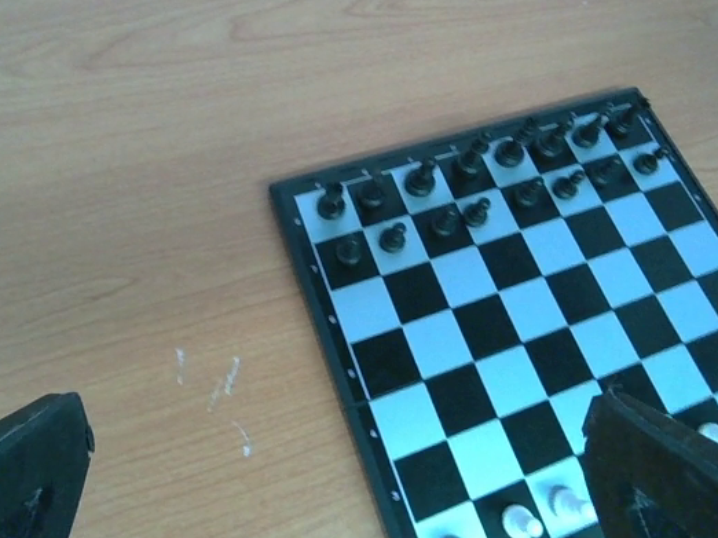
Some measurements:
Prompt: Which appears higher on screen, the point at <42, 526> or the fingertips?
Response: the fingertips

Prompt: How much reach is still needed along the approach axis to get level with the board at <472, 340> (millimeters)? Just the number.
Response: 182

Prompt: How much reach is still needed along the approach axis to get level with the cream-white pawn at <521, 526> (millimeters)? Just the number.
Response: 105

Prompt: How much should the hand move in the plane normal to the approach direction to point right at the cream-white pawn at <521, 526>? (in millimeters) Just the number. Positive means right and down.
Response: +91, +167

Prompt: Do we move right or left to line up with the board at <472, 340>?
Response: right

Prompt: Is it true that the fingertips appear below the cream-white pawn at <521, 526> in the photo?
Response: no

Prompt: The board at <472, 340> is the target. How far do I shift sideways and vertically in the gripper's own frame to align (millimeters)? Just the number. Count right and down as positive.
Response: +78, +113

